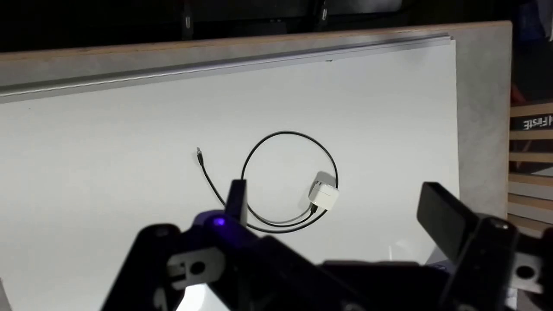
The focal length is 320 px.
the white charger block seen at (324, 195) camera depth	604 mm
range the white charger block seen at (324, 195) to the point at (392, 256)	248 mm
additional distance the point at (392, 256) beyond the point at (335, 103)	101 mm
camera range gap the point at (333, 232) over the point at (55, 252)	143 mm
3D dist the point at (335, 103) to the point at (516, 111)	468 mm
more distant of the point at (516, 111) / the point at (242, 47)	the point at (516, 111)
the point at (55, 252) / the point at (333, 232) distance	497 mm
